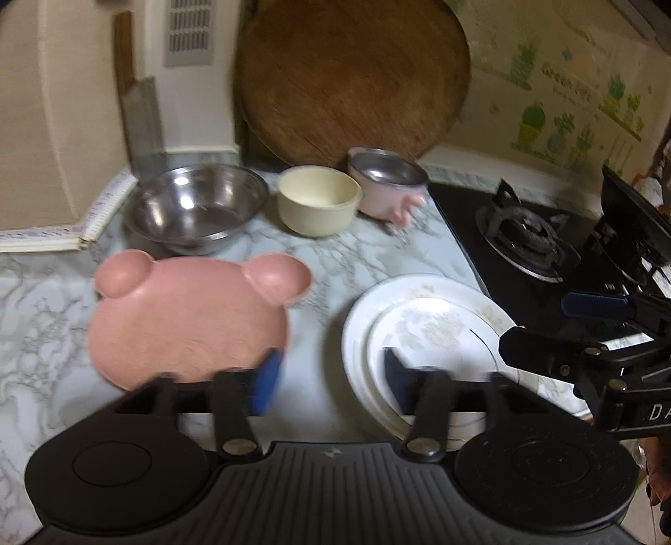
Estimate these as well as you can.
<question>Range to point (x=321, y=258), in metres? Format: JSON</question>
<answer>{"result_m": 0.394}</answer>
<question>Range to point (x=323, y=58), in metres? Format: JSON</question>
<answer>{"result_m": 0.376}</answer>
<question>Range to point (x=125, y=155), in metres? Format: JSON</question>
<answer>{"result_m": 0.357}</answer>
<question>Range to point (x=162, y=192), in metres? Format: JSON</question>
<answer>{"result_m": 0.386}</answer>
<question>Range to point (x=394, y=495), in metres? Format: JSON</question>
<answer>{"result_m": 0.046}</answer>
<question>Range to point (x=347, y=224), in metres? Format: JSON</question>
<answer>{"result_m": 0.416}</answer>
